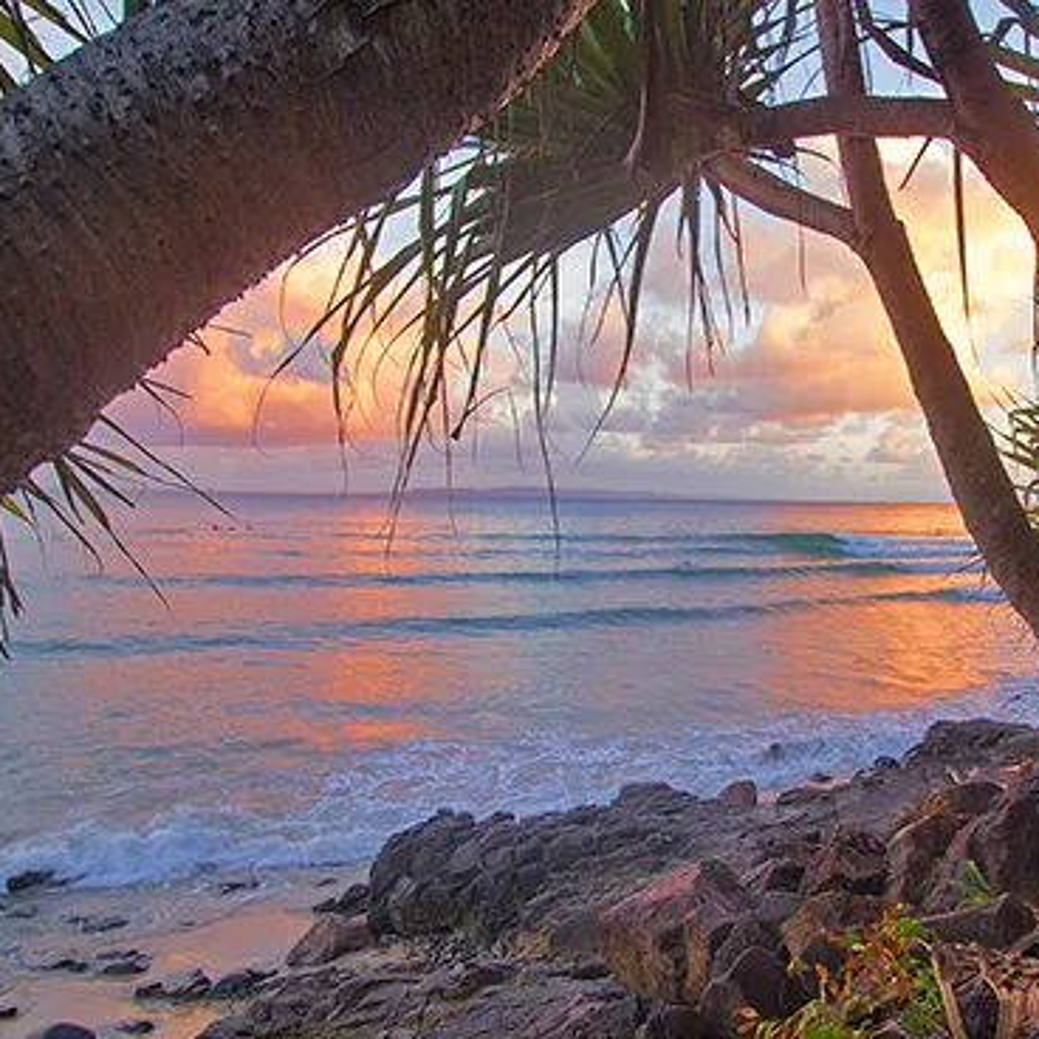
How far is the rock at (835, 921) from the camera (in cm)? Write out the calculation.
Edges: (785, 949), (880, 899)
Real span ~ 35.9 cm
Span in the image = sqrt((880 - 785)**2 + (949 - 899)**2) = 107 px
Focal length ~ 1180 px
Depth = focal length * real span / span in the image = 1180 * 35.9 / 107 = 395.9 cm
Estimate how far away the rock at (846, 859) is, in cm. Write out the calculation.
Edges: (807, 866), (888, 866)
Real span ~ 33.2 cm
Span in the image = 888 - 807 = 81 px
Depth = focal length * real span / span in the image = 1180 * 33.2 / 81 = 483.7 cm
